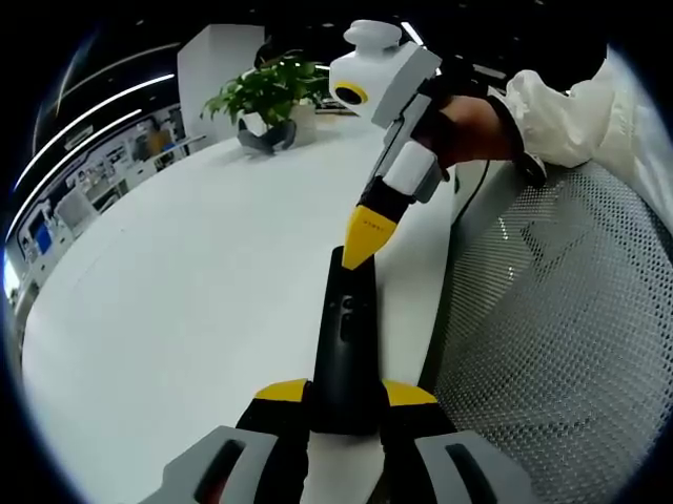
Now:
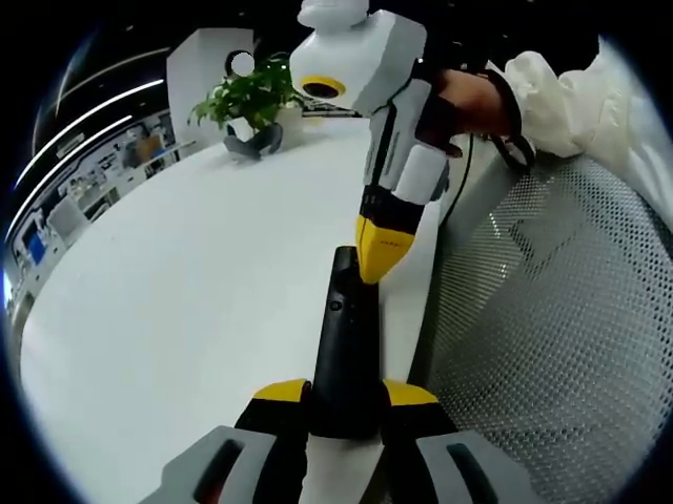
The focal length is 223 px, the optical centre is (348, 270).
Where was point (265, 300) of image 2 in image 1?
[281, 291]
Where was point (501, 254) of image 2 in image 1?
[511, 254]
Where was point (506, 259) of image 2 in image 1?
[517, 259]
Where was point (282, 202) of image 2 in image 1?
[297, 197]
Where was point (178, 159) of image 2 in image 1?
[188, 153]
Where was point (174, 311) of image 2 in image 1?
[186, 300]
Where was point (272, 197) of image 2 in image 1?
[287, 192]
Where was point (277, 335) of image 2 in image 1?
[293, 325]
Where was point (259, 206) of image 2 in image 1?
[273, 200]
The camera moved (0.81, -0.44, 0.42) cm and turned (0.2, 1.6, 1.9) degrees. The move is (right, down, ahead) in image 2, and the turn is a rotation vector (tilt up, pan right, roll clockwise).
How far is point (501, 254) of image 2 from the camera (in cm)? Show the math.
Same point in image 1: (511, 254)
Lens distortion: too large to triangulate
Depth ≈ 14.4 cm
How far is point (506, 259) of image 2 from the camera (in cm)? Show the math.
Same point in image 1: (517, 259)
Lens distortion: too large to triangulate
Depth ≈ 13.7 cm
